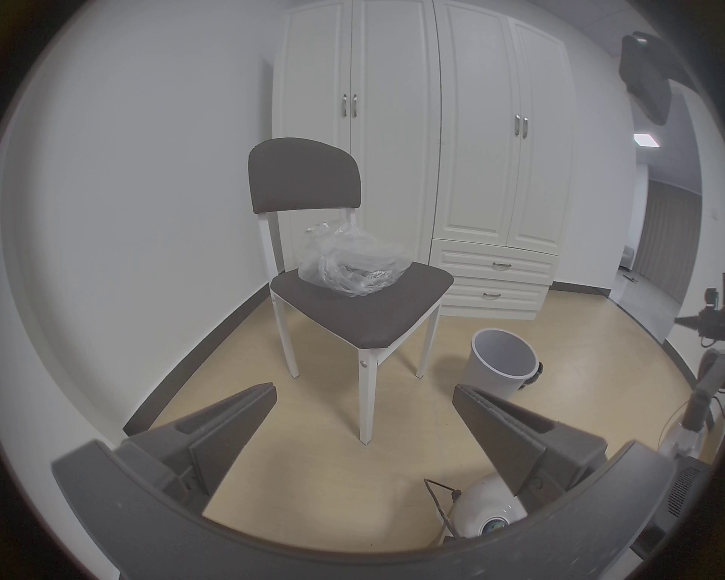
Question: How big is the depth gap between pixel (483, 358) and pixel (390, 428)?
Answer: 0.104 m

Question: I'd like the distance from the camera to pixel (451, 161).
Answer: 0.723 m

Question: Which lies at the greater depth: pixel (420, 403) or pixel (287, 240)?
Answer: pixel (287, 240)

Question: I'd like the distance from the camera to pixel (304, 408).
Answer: 0.598 m

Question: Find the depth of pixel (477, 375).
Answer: 0.511 m

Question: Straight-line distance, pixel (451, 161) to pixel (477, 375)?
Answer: 0.858 m

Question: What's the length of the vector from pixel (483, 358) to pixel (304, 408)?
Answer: 0.674 m

